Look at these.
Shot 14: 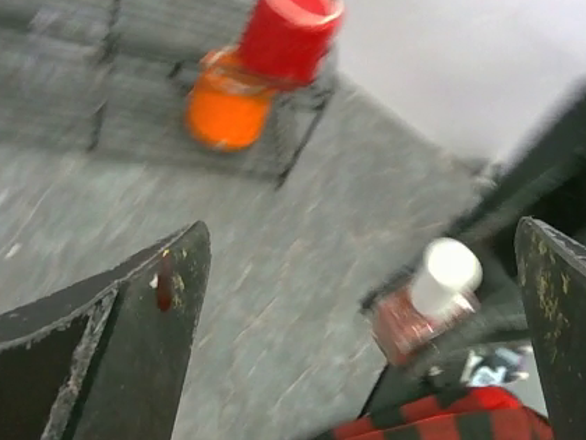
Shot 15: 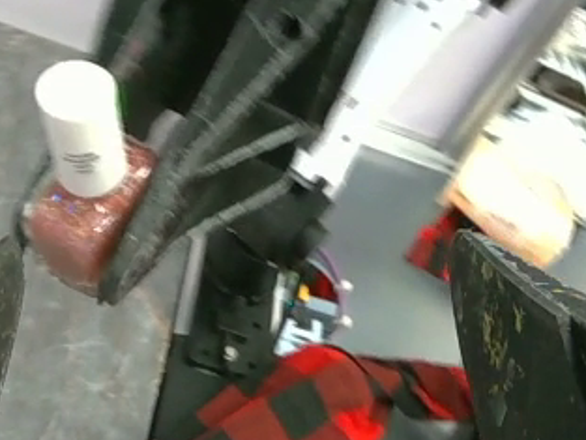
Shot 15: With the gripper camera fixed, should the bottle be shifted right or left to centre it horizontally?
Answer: Right
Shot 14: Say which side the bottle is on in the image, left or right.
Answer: Right
